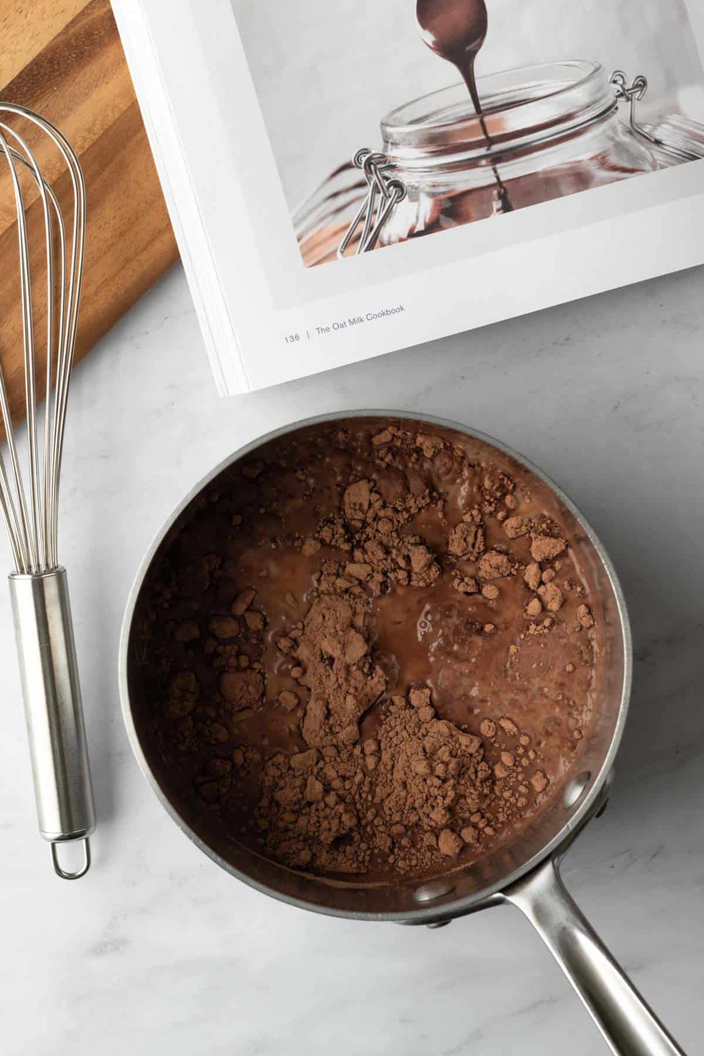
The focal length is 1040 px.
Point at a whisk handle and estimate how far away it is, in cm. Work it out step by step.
Position in the image: (54, 710)
Edges: (39, 575), (73, 879)
Size in the image = sqrt((73 - 39)^2 + (879 - 575)^2) = 306 px
Physical size ≈ 11.3 cm
Depth = focal length * physical size / size in the image = 1040 * 11.3 / 306 = 38.4 cm
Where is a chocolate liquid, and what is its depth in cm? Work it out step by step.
Position in the image: (367, 650)
Edges: (142, 739), (586, 562)
Size in the image = sqrt((586 - 142)^2 + (739 - 562)^2) = 478 px
Physical size ≈ 18.5 cm
Depth = focal length * physical size / size in the image = 1040 * 18.5 / 478 = 40.3 cm
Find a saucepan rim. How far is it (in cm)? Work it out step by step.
Position in the image: (439, 907)
Edges: (190, 489), (557, 848)
Size in the image = sqrt((557 - 190)^2 + (848 - 489)^2) = 513 px
Physical size ≈ 17.4 cm
Depth = focal length * physical size / size in the image = 1040 * 17.4 / 513 = 35.3 cm
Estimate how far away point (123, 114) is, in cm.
39.1
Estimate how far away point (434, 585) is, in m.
0.410
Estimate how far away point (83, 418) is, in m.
0.412
